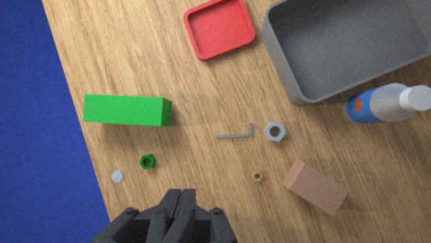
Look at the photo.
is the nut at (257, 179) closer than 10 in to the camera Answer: no
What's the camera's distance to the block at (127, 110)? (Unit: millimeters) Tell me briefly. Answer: Relative to the camera, the block at (127, 110) sits at a depth of 350 mm.
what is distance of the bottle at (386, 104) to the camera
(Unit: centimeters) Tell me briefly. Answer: The camera sees the bottle at (386, 104) at a depth of 27.0 cm.
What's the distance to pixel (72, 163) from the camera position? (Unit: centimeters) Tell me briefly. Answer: From where the picture was taken, pixel (72, 163) is about 131.7 cm away.
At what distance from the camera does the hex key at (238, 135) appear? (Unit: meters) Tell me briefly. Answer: The range from the camera to the hex key at (238, 135) is 0.378 m.
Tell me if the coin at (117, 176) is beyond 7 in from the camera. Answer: yes
